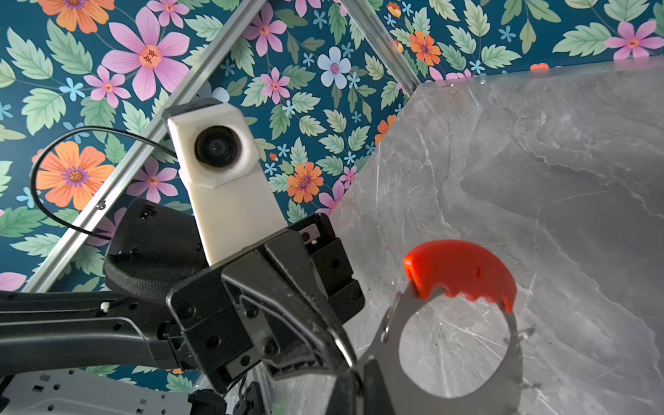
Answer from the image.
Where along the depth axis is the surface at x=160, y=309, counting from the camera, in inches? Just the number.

9.3

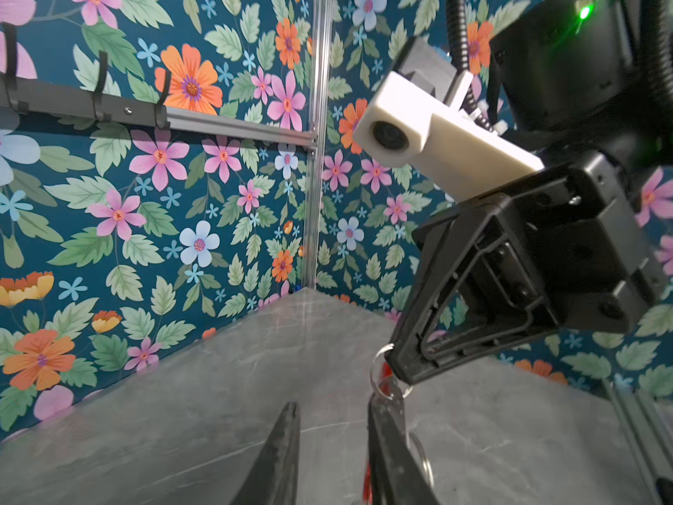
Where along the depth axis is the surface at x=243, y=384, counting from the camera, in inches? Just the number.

18.8

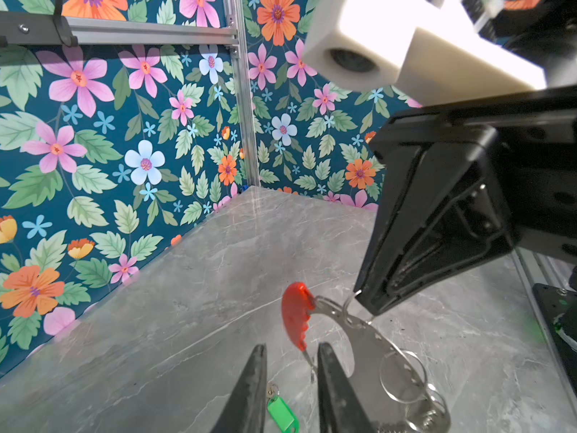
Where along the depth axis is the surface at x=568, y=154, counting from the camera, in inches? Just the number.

3.5

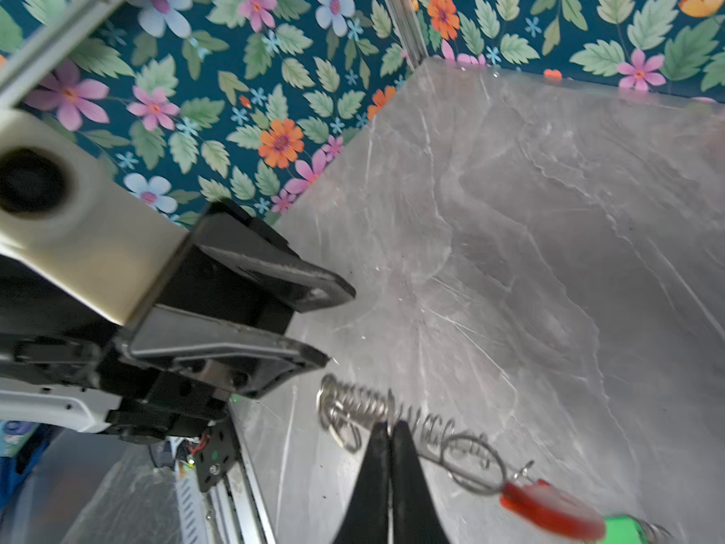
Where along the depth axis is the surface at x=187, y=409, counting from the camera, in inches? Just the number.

6.4

